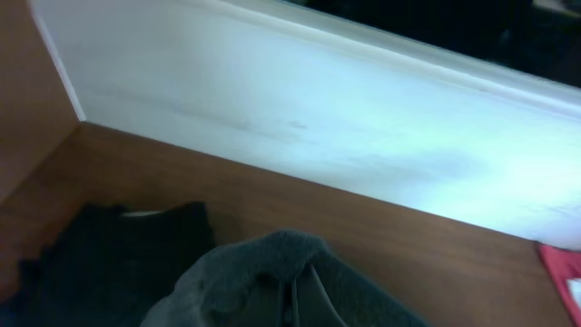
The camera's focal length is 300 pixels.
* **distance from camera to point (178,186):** 67.6 centimeters
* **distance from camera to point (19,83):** 54.8 centimeters
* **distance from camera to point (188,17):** 49.7 centimeters
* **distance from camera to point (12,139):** 56.3 centimeters
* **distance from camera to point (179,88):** 61.3 centimeters
